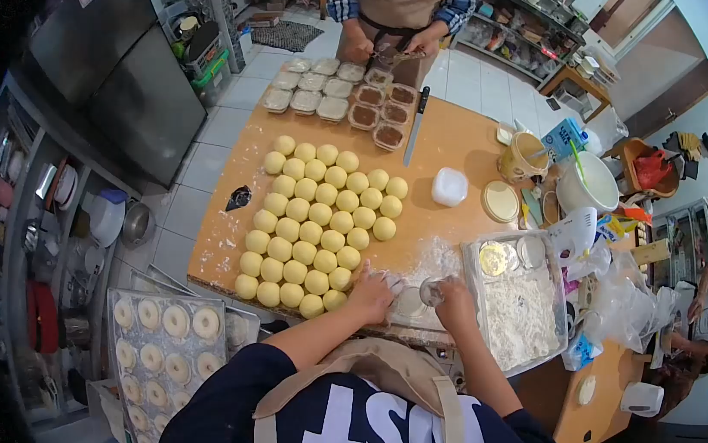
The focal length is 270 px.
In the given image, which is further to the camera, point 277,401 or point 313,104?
point 313,104

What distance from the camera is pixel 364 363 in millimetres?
256

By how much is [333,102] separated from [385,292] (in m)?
0.507

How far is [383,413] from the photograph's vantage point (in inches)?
7.95

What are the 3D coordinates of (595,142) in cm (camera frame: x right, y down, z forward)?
(75.2, -26.4, 54.5)

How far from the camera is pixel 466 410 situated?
19.7cm

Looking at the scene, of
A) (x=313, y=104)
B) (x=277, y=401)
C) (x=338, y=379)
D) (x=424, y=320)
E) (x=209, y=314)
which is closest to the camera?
(x=277, y=401)

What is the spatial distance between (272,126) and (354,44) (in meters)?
0.343

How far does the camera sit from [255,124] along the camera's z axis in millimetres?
678

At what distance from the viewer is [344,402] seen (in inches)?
8.03

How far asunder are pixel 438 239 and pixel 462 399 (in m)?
0.450

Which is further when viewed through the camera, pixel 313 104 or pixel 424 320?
pixel 313 104

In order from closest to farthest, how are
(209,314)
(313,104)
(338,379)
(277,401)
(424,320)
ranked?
(277,401), (338,379), (209,314), (424,320), (313,104)

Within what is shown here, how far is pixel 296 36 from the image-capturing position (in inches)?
67.94

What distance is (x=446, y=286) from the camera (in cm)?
45.7

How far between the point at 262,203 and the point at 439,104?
1.970 ft

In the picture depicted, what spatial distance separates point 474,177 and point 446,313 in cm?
42.8

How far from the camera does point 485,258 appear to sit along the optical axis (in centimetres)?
58.7

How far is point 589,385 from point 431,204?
0.845 m

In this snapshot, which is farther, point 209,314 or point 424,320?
point 424,320

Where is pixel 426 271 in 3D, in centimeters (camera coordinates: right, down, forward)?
(17.2, 11.9, 60.6)

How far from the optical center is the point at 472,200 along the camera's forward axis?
66.8cm

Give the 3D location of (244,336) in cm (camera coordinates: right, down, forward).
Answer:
(-25.1, 25.2, 51.6)
